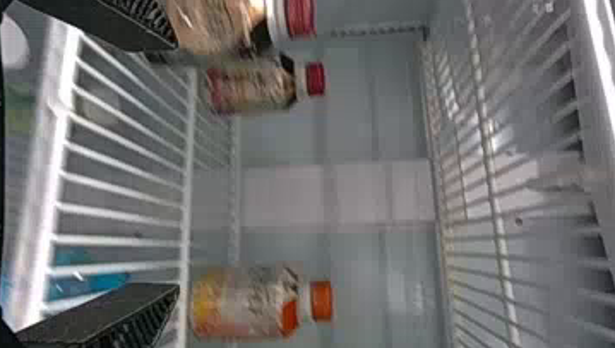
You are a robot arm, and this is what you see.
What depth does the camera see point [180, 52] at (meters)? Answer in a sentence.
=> The distance between the lens and point [180, 52] is 0.269 m.
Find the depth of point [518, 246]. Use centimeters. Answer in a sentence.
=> From the viewpoint of this photo, point [518, 246] is 48.9 cm away.
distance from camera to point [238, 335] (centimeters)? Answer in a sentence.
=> Along the camera's viewing axis, point [238, 335] is 33.4 cm out.
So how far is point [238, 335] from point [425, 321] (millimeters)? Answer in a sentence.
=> The segment joining point [238, 335] and point [425, 321] has a length of 263 mm.
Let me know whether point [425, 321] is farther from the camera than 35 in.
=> no
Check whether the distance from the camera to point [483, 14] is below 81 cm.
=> yes
